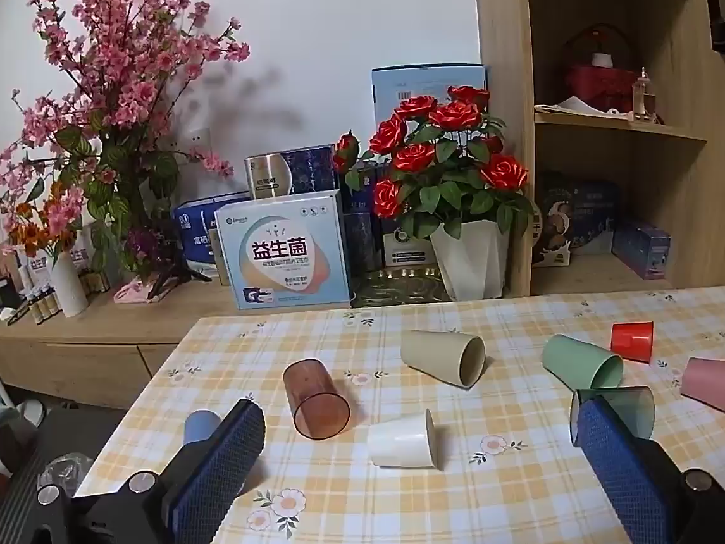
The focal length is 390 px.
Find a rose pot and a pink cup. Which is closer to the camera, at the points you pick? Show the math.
Rose pot: at (469, 254), depth ~ 72.0 cm
Pink cup: at (719, 384), depth ~ 38.8 cm
Depths: 38.8 < 72.0
Closer: pink cup
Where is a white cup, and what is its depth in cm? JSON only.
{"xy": [403, 441], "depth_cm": 37.3}
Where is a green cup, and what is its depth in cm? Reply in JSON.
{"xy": [583, 363], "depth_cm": 45.5}
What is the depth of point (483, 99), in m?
0.636
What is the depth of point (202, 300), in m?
0.891
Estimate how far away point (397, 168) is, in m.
0.583
